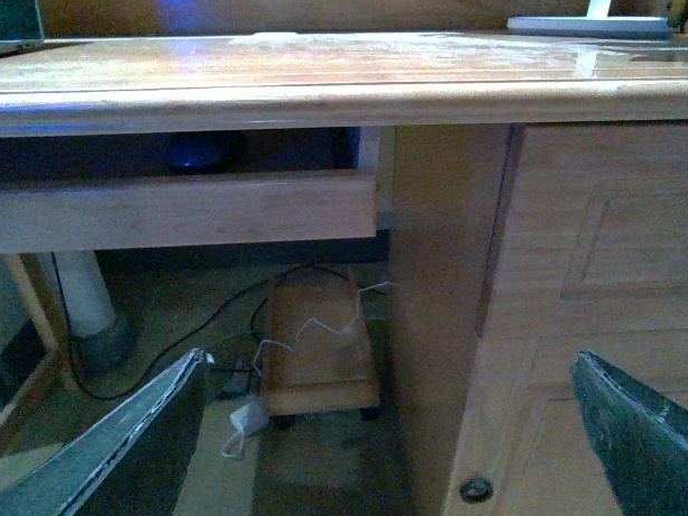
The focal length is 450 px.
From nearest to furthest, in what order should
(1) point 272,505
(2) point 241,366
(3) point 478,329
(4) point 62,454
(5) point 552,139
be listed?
(4) point 62,454 → (5) point 552,139 → (3) point 478,329 → (1) point 272,505 → (2) point 241,366

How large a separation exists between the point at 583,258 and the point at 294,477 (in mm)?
735

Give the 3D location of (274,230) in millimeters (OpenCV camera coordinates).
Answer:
(-52, -21, 338)

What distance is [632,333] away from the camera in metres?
0.42

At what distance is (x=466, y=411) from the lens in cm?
47.4

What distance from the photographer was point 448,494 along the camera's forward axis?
55.8 cm

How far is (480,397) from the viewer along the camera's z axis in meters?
0.46

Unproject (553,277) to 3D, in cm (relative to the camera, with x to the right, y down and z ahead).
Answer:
(18.1, 1.7, 38.2)

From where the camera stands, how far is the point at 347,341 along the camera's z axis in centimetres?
108.4

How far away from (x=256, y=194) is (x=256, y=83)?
0.07 meters

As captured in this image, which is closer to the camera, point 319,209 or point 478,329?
point 319,209

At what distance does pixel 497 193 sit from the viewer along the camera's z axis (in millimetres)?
358

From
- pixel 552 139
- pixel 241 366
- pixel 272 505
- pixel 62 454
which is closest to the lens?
pixel 62 454

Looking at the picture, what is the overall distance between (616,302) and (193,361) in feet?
1.36

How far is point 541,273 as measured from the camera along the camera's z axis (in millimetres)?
378

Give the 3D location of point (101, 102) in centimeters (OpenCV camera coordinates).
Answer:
(-15.4, -9.9, 28.6)

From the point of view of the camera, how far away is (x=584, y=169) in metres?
0.33

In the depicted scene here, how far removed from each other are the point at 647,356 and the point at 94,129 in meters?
0.52

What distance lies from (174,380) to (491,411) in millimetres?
457

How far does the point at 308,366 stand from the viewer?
101.6 centimetres

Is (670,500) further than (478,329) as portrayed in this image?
No

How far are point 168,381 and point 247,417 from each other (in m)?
1.00
